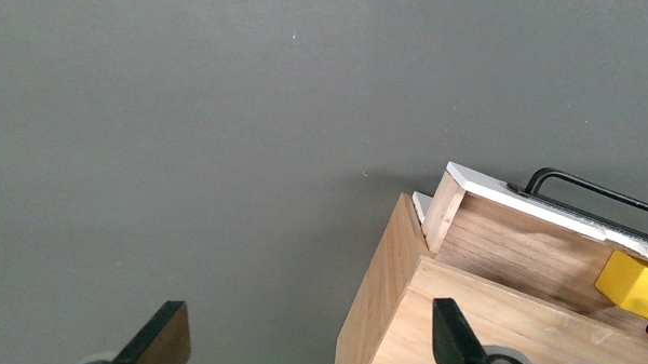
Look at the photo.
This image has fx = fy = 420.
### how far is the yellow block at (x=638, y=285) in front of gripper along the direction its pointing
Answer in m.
0.237 m

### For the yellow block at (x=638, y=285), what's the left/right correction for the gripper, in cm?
Right: 30.4 cm

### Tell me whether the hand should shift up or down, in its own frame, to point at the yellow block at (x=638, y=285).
Down

